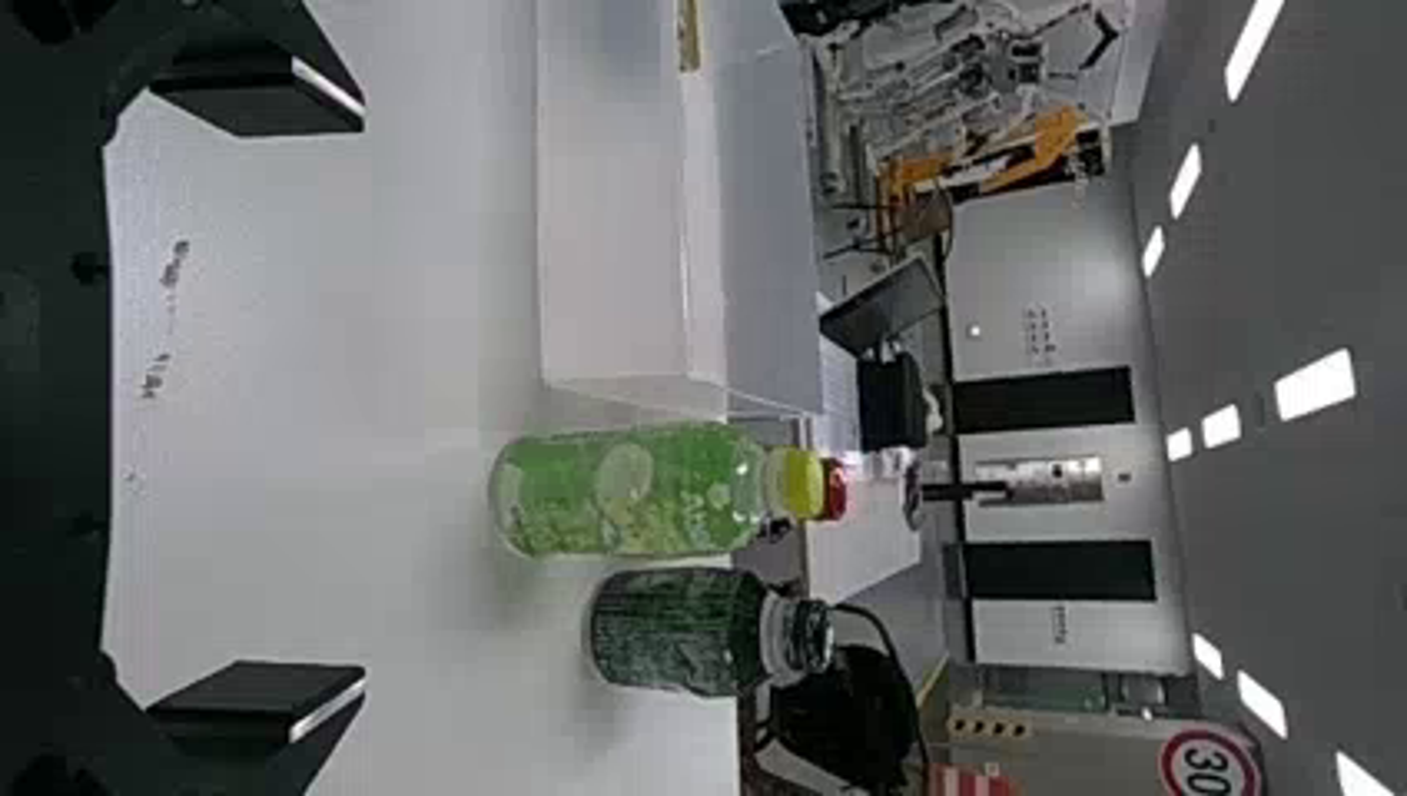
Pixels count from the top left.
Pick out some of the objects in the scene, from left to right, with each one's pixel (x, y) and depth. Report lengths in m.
- green bottle: [662, 489]; 0.315 m
- dark green bottle: [701, 631]; 0.377 m
- black chair: [857, 721]; 1.589 m

